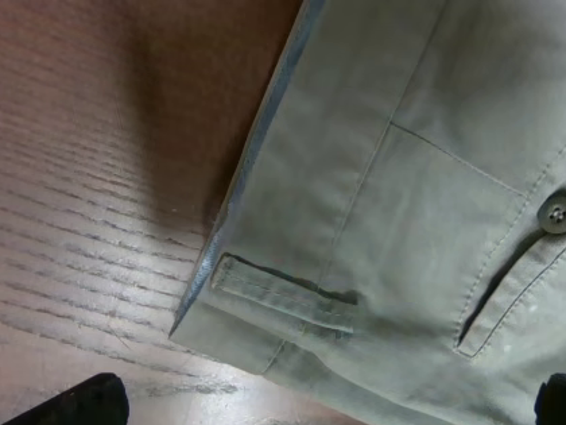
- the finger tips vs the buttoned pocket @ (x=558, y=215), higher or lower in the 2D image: lower
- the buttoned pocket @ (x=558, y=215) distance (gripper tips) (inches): 5
